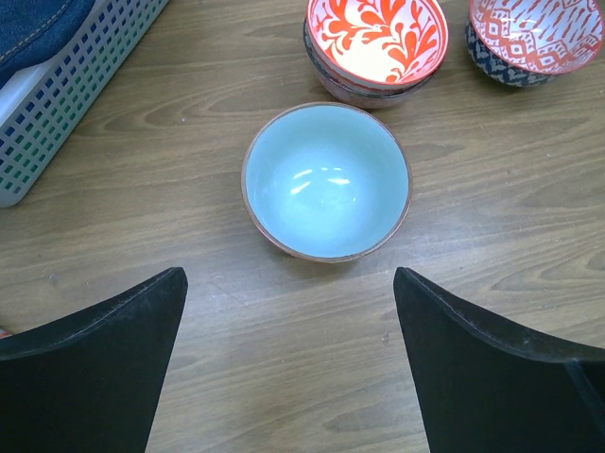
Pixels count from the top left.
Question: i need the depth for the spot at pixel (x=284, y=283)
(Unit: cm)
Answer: Roughly 30.0 cm

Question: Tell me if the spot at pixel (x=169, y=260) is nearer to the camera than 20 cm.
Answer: Nope

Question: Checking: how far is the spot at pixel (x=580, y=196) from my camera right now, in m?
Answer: Roughly 0.335 m

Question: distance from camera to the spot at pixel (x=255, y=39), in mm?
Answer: Roughly 358 mm

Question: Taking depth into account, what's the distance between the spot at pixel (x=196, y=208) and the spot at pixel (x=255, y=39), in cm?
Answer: Roughly 18.0 cm

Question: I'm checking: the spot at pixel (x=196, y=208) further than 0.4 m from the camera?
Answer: Nope

